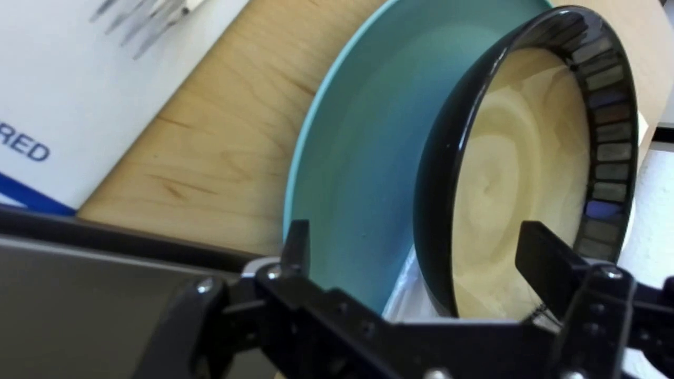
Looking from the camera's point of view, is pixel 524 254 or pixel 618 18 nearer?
pixel 524 254

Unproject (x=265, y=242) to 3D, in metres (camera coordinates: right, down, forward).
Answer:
(-0.038, 0.026, 0.198)

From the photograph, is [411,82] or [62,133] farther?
[411,82]

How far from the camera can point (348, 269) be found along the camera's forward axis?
231 mm

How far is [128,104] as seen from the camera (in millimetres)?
149

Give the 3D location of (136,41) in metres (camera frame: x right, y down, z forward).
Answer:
(-0.076, -0.056, 0.145)

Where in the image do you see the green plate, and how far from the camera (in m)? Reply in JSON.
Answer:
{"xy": [364, 158], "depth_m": 0.219}

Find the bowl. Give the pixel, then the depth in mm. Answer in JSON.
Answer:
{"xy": [505, 168], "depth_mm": 262}

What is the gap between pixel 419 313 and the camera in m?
0.26

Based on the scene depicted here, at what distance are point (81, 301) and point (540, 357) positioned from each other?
0.13 meters

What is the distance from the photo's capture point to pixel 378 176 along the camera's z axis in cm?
22.8

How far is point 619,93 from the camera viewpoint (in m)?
0.25

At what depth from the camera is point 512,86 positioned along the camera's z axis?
0.24 metres

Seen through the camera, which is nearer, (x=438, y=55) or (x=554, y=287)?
(x=554, y=287)

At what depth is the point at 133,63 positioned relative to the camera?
14.6cm

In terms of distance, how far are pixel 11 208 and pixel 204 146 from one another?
0.227 feet

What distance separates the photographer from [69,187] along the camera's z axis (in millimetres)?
145

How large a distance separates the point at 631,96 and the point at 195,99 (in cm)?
26.0

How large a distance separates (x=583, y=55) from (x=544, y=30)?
0.04m
